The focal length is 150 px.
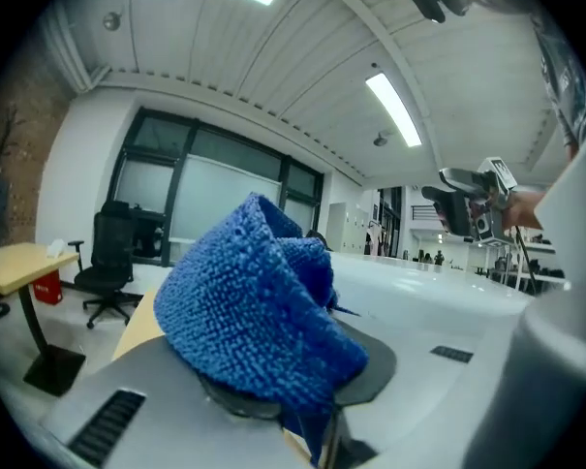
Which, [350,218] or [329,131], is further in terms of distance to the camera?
[350,218]

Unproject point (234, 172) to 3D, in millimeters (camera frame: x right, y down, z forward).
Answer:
(-955, -1018, 2220)

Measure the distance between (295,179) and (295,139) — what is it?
857mm

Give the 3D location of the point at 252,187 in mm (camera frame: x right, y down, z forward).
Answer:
(-702, -816, 2419)

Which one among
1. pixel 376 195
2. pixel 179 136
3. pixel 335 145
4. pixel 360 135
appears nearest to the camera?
pixel 179 136

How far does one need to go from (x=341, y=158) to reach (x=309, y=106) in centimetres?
151.8

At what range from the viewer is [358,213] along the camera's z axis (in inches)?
112.08

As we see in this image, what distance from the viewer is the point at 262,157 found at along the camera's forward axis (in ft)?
8.338

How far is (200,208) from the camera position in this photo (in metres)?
1.959

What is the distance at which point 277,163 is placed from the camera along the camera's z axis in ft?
8.964

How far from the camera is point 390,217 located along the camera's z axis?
4.227 meters

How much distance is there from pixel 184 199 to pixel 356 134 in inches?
115.00

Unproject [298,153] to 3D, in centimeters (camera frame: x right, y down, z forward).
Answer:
(11.1, -154.3, 258.1)

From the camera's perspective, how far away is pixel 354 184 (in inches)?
136.23

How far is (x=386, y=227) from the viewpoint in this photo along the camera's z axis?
4168 mm

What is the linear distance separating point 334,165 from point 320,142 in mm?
584

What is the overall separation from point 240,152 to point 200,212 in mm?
1249

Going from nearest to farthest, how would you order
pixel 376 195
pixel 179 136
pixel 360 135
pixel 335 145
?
pixel 179 136, pixel 360 135, pixel 335 145, pixel 376 195

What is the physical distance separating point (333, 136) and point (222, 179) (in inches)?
80.97

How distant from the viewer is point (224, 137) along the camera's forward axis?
208.6cm

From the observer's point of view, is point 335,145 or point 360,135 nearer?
point 360,135

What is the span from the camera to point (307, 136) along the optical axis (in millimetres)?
2424

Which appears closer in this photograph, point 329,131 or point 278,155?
point 329,131
